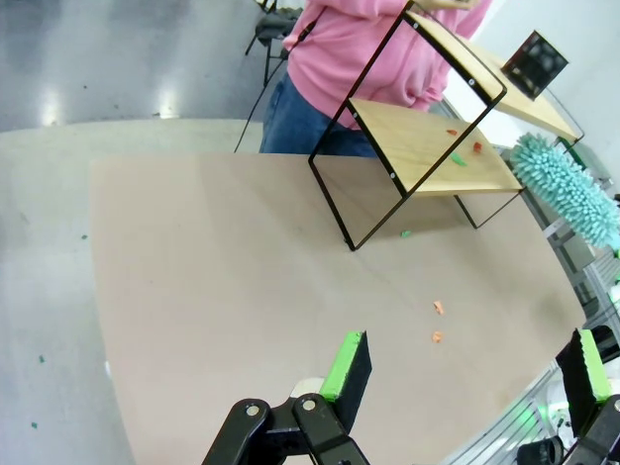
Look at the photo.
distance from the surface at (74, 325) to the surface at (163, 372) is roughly 0.93 metres
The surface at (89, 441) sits 0.85 metres from the camera.
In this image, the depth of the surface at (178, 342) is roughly 0.43 metres.
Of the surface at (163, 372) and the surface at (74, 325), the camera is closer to the surface at (163, 372).
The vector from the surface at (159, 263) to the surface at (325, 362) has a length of 0.29 metres.
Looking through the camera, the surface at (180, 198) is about 0.57 metres away.
